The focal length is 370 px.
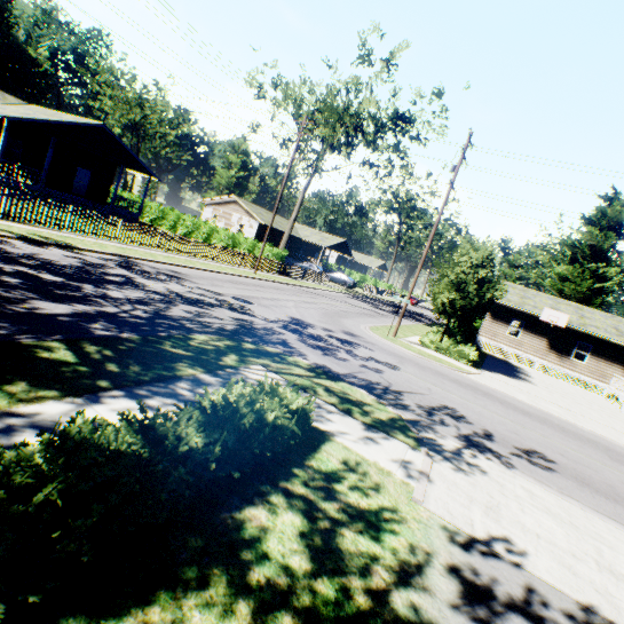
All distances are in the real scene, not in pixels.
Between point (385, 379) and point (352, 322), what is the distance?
31.5 feet

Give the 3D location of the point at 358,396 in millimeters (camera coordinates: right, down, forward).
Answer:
(1196, 2112, 9204)

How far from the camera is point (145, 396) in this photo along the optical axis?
598cm

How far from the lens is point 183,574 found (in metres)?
3.46

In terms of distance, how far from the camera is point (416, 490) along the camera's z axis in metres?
5.90

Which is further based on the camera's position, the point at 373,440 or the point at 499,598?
the point at 373,440

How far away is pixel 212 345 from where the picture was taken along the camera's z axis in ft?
30.5

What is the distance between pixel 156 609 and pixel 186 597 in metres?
0.25

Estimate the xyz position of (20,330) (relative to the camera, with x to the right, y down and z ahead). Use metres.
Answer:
(-5.30, 0.32, 7.01)

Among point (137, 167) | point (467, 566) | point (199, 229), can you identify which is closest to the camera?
point (467, 566)

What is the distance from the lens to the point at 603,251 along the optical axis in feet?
122

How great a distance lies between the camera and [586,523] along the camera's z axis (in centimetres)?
676

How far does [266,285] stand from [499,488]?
19.3 m

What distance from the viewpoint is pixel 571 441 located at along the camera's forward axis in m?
12.2

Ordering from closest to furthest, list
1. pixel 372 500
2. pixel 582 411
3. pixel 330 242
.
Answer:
pixel 372 500 < pixel 582 411 < pixel 330 242

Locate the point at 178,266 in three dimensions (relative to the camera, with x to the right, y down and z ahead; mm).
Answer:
(-7055, -2458, 19798)

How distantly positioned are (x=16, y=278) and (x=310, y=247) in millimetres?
53732

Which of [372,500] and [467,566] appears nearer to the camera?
[467,566]

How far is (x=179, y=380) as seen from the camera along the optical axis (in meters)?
6.88

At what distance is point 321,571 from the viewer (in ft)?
12.9

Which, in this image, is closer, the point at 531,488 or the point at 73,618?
the point at 73,618

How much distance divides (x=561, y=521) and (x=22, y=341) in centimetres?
986

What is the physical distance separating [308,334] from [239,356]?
5474mm
